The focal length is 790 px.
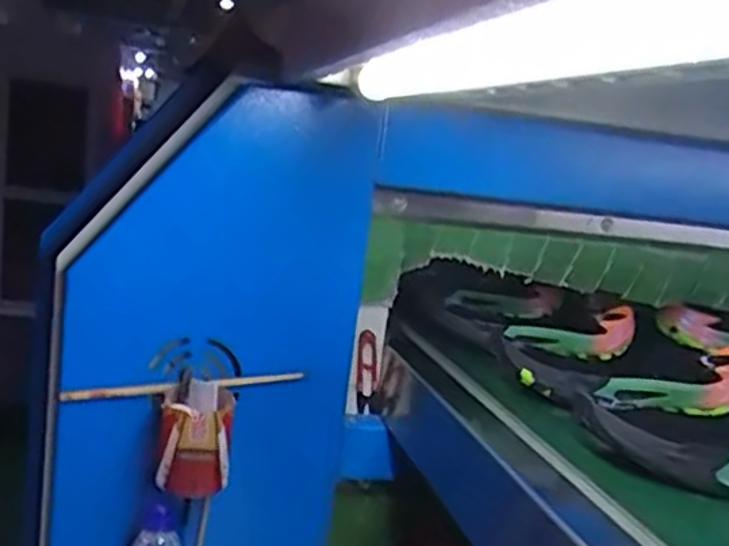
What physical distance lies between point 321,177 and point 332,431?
265 mm

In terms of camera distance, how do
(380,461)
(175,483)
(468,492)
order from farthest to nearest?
(380,461), (175,483), (468,492)

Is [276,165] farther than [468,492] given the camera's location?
Yes

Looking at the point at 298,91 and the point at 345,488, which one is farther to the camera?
the point at 345,488

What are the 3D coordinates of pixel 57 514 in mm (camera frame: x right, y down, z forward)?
(-298, 234, 754)

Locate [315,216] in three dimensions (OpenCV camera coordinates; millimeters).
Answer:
(-49, -56, 784)

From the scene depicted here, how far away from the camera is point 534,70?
0.43 meters

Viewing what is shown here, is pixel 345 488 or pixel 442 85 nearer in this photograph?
pixel 442 85

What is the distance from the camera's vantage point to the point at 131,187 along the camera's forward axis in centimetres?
78.9

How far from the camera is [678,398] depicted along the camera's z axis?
0.71 meters

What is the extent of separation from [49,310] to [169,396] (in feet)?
0.47

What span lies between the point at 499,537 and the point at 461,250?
1.229 ft

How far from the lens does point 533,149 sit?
0.99 metres

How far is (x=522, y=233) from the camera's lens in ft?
2.77

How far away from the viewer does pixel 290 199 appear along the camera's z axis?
778 millimetres

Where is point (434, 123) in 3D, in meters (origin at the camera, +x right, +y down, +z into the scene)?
(0.101, -0.215, 1.137)

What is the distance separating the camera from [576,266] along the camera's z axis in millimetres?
903

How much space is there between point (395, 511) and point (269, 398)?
19.9 cm

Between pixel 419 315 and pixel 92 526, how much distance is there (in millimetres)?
425

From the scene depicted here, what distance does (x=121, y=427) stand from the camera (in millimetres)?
747

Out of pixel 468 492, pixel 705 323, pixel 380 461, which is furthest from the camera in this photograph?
pixel 705 323

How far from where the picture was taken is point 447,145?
1.16m

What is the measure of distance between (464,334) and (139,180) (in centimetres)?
38.0
